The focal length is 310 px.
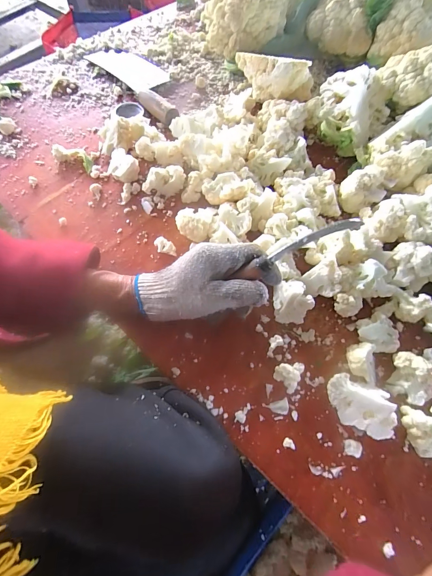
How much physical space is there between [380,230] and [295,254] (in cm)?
10.6

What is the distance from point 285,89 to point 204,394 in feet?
1.494

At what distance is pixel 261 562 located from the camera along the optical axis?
0.369 meters

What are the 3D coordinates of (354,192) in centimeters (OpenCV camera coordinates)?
(18.2, -12.7, 40.4)

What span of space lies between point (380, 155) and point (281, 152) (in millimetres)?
131

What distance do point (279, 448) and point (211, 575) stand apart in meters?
0.161

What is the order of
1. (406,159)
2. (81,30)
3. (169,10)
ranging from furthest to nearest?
(81,30) > (169,10) > (406,159)

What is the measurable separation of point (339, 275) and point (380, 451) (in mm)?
181

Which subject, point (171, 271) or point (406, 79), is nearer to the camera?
point (171, 271)

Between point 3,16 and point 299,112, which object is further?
point 3,16

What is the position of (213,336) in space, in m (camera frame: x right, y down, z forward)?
(-0.003, 0.054, 0.353)

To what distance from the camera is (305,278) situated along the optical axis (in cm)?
36.1

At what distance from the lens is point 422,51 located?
17.58 inches

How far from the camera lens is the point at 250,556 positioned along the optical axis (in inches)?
14.05

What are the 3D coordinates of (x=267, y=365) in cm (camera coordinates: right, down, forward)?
(5.6, 8.4, 34.6)

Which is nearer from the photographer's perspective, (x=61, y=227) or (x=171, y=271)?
(x=171, y=271)

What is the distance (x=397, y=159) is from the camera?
396mm

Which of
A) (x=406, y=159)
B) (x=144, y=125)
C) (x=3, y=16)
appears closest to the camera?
(x=406, y=159)

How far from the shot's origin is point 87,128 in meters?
0.468

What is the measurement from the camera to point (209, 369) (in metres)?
0.339

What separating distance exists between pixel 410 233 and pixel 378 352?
15.1 cm

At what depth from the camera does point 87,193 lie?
0.416m

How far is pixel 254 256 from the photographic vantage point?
30.0 centimetres
